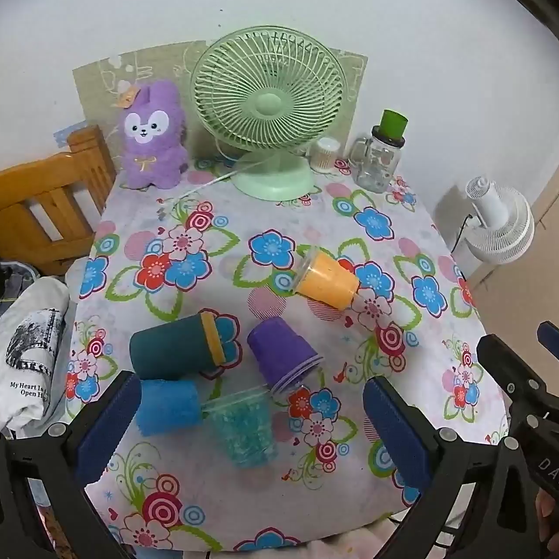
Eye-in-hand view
<question>What's the grasp width for the orange cup seen at x=321, y=278?</question>
<answer>~5.7 centimetres</answer>
<question>Tell me the distance between the green fan seen at x=268, y=88 and the purple cup seen at x=285, y=355.</question>
<answer>~32.2 centimetres</answer>
<question>Depth reading at the purple cup seen at x=285, y=355?</question>
<answer>~27.5 centimetres</answer>
